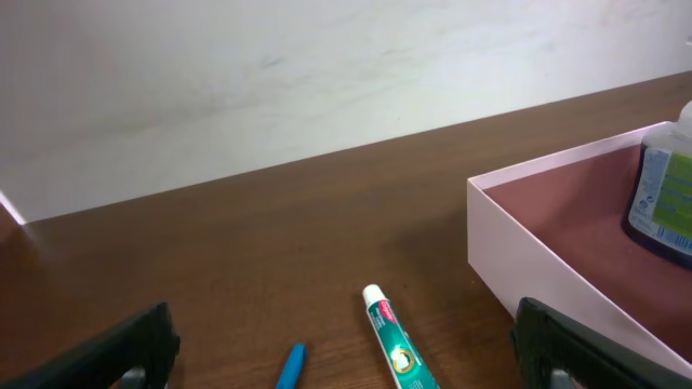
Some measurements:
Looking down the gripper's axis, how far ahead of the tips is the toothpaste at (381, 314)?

Approximately 5.3 in.

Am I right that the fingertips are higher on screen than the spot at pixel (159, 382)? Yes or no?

Yes.

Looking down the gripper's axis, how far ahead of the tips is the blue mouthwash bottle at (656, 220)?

Approximately 6.9 in.

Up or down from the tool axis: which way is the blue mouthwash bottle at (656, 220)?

The gripper should go down.

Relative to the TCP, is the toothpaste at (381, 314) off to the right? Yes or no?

yes

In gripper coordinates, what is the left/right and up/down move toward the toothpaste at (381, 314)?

You'd move 1.1 in right and 5.3 in down.

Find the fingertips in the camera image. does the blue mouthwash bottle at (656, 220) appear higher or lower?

The blue mouthwash bottle at (656, 220) is higher in the camera image.

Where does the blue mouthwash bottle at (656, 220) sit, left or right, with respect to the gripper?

Right, as far as I can tell.

